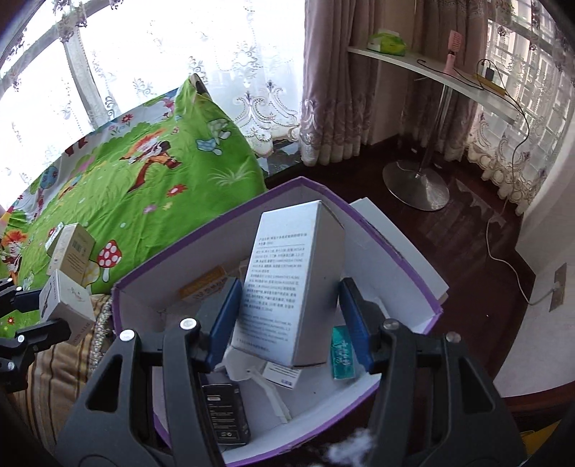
distance from camera to the surface at (405, 210)?

It's roughly 41.0 in from the lens.

Depth estimate for the surface at (318, 192), please.

Somewhere near 11.3 in.

Which is at less depth: the surface at (364, 376) or the surface at (468, 118)?

The surface at (364, 376), by the look of it.

Compared with the surface at (375, 313), is the surface at (179, 59) closer to the camera? True or false?

False

